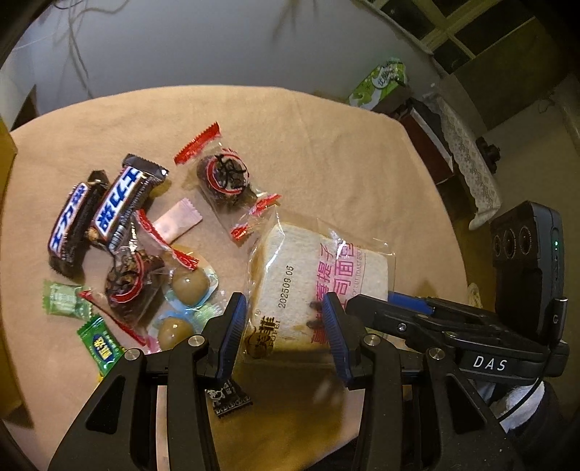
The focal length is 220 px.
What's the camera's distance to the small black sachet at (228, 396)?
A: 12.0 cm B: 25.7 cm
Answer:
A
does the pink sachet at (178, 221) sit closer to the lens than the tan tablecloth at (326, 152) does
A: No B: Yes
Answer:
B
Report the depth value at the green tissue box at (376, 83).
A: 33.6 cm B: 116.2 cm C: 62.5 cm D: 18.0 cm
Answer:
C
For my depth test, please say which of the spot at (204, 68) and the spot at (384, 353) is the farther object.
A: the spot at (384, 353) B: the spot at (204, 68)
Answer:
B
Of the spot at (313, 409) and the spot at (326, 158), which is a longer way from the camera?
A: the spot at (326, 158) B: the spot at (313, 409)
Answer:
A
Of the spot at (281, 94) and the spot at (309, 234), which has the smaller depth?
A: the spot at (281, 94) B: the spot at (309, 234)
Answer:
B
